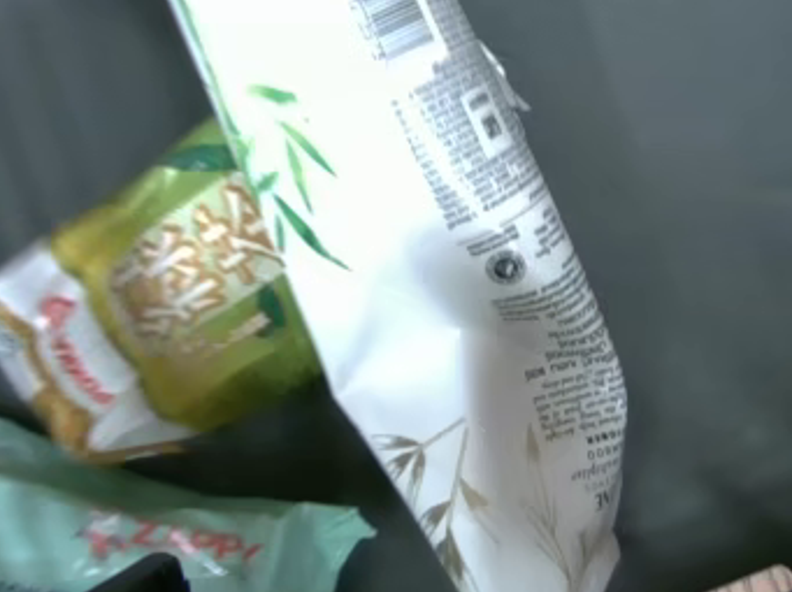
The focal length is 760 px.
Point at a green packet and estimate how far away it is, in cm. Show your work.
Location: (142, 328)
Edge pixels: (89, 212), (217, 425)
Apparent size = √((217 − 89)² + (425 − 212)²) = 249 px
True size ≈ 5.9 cm
Distance = focal length × true size ÷ apparent size = 760 × 5.9 ÷ 249 = 18.0 cm
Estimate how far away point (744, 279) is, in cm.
22.7
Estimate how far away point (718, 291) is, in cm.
22.7
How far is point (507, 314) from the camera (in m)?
0.17
